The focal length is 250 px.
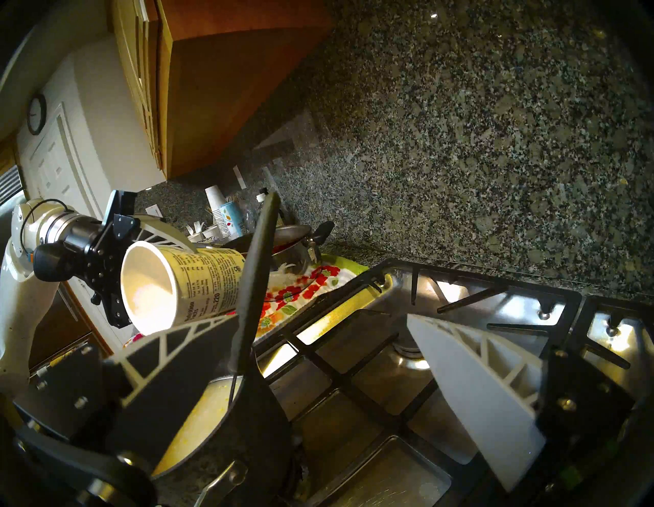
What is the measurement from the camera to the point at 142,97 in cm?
59.2

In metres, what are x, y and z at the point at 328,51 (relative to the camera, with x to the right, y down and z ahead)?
(0.010, -0.378, 0.427)

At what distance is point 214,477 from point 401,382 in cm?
18.0

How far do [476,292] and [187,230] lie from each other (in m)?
1.551

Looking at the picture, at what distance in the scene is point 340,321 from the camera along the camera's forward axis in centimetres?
37.8

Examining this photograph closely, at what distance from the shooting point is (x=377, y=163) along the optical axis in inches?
18.48

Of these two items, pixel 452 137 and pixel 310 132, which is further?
pixel 310 132

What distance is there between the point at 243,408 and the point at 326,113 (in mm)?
542

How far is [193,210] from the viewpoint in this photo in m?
1.490

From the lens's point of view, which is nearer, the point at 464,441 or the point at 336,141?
the point at 464,441

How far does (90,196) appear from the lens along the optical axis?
1.263 metres

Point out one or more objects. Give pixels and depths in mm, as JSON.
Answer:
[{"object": "side panel", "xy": [201, 283], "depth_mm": 189}]

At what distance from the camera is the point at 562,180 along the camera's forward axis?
0.792ft

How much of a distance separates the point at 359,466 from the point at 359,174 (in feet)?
1.599

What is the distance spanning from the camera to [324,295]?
1.507ft

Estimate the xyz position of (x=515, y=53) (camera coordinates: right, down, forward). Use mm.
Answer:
(218, -223, 215)

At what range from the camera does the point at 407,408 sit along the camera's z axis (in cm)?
20.3

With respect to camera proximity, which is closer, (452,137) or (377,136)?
(452,137)
